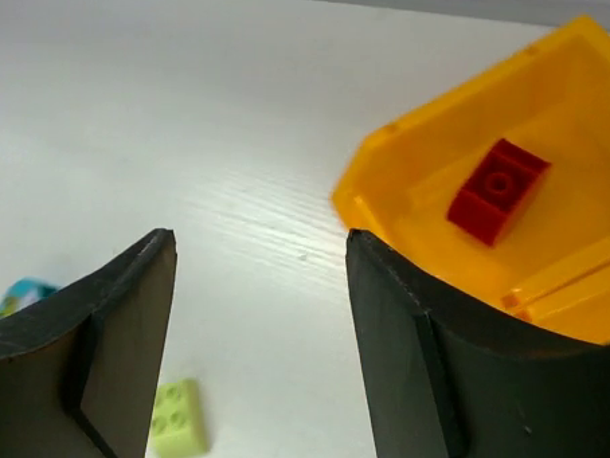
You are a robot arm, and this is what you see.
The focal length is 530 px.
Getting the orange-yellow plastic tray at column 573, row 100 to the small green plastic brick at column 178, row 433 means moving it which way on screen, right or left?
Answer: left
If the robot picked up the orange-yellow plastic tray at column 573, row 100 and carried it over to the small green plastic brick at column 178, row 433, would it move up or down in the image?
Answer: down
